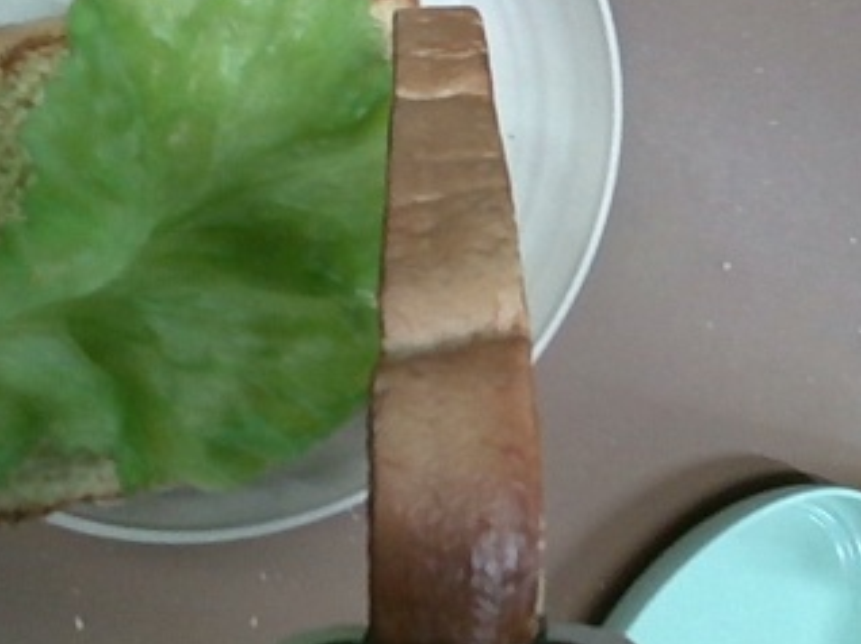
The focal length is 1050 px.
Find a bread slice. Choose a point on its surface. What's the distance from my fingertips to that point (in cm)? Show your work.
Where the fingertips would meet: at (468, 586), depth ≈ 16.4 cm
Bread slice: at (456, 461), depth ≈ 11.8 cm
Ahead = object depth - fingertip depth = 11.8 - 16.4 = -4.6 cm
Right of the fingertips ≈ 0.2 cm
Down from the fingertips ≈ -3.2 cm
Total distance = √(ahead² + right² + down²) = √((-4.6)² + 0.2² + (-3.2)²) = 5.6 cm
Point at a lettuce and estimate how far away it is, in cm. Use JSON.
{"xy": [174, 320], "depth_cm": 18.4}
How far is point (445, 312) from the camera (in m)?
0.132
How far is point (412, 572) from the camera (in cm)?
11.6
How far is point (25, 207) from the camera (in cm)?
18.4
